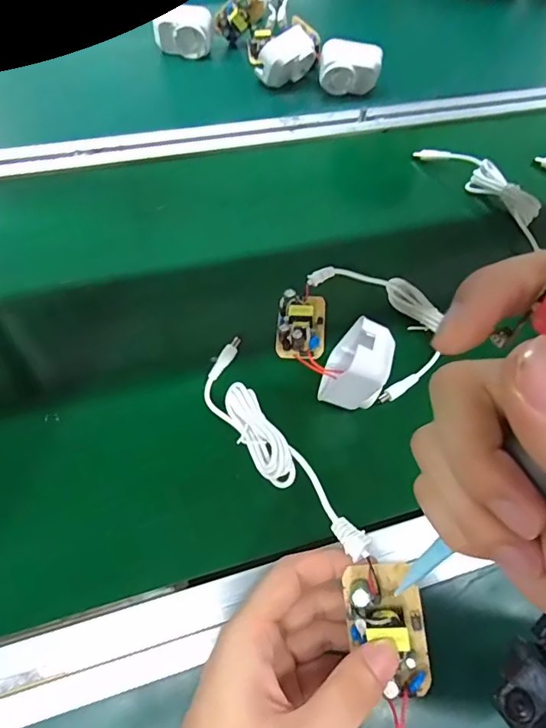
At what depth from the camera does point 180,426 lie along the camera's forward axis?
0.527m

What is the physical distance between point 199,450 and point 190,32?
49.7 cm

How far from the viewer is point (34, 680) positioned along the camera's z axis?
0.267 metres

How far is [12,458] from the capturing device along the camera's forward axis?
0.412m

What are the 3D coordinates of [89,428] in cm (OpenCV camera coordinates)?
(-18.3, 6.4, 47.4)

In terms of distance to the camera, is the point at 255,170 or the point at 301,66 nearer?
the point at 301,66

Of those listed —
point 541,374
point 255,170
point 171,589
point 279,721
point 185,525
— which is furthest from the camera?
point 255,170

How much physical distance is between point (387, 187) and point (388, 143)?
81 millimetres

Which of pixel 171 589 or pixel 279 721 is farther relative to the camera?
pixel 171 589

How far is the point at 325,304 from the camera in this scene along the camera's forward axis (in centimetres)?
40.0

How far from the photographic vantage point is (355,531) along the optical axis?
0.821 feet

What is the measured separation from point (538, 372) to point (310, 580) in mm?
177

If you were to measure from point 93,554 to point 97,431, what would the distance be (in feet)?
0.379

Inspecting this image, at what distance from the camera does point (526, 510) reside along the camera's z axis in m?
0.133

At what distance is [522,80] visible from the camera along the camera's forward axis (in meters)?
1.112

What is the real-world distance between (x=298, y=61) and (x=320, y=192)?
43.3 cm

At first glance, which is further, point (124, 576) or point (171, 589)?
point (124, 576)

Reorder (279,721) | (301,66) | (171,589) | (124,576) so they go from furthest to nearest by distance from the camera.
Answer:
(301,66), (124,576), (171,589), (279,721)

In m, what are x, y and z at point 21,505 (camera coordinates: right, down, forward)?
(-0.212, 0.119, 0.403)

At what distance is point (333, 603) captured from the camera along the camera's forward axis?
25.2 centimetres

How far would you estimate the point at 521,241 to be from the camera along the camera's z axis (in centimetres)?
46.9

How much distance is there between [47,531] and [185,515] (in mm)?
135

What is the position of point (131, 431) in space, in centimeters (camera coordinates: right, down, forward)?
(-14.8, 7.1, 49.9)
